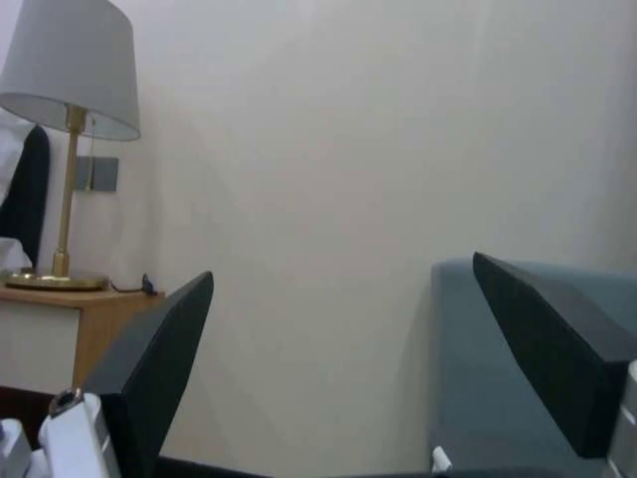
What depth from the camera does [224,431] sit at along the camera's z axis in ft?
3.301

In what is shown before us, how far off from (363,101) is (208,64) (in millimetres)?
531

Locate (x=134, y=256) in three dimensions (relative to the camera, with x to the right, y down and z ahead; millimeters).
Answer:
(-614, 52, 1081)

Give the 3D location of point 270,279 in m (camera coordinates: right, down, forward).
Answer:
(-0.151, 0.101, 1.023)

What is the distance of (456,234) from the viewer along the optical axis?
96.1cm

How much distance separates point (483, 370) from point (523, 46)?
0.730 meters

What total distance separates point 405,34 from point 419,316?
652 millimetres

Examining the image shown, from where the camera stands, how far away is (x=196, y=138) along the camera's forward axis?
3.559ft

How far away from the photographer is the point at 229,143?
1.068 m

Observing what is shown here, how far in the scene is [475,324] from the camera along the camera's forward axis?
784mm

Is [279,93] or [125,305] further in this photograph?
[279,93]

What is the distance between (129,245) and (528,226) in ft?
4.093

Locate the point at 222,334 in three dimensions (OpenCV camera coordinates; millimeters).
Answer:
(-303, 233, 1029)

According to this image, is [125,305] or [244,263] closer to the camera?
[125,305]

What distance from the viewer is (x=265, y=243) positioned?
103.2 cm

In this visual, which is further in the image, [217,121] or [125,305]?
[217,121]

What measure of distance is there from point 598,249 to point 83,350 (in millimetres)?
1346

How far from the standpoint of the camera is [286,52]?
41.85 inches

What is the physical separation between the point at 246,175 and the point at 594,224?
1.031 meters

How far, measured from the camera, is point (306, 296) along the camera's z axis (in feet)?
3.298

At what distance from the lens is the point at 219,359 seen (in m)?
1.024
